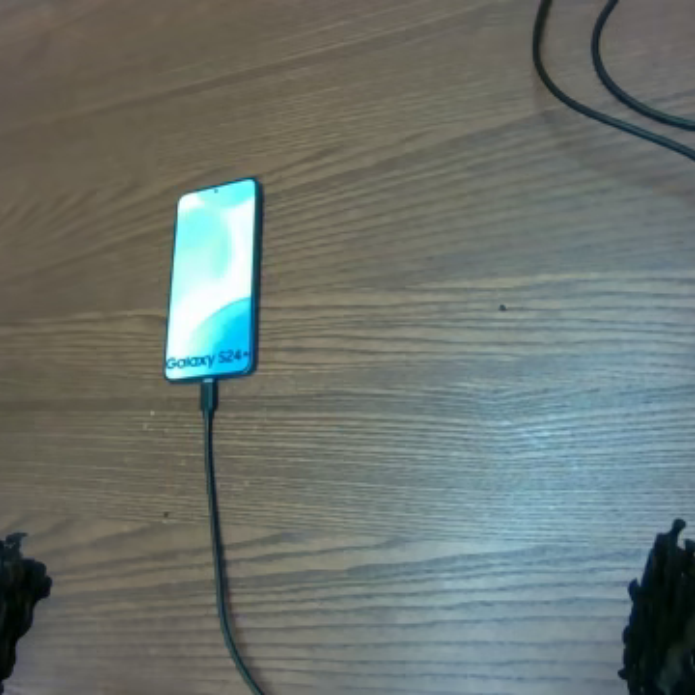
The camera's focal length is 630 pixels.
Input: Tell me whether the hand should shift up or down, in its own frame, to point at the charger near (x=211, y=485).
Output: You'd move down.
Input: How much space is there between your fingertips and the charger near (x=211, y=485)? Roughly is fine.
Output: Estimated at 36 centimetres.
